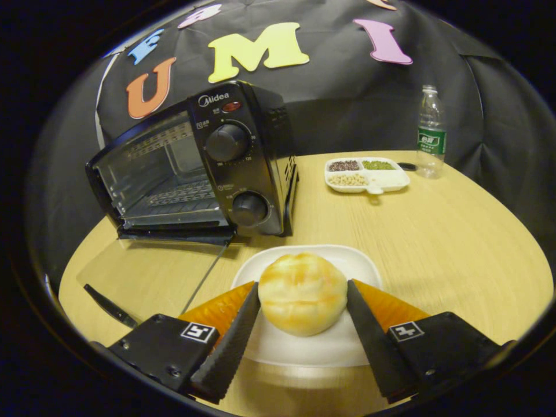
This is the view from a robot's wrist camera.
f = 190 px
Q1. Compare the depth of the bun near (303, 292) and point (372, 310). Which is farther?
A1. The bun near (303, 292)

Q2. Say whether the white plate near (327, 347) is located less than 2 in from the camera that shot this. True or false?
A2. False

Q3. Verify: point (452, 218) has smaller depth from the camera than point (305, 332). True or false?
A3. False

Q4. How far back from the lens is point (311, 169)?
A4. 17.2 in

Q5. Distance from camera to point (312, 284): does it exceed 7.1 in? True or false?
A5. False

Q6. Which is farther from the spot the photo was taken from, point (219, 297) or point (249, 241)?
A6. Point (249, 241)

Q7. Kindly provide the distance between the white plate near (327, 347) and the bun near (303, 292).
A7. 2.4 in

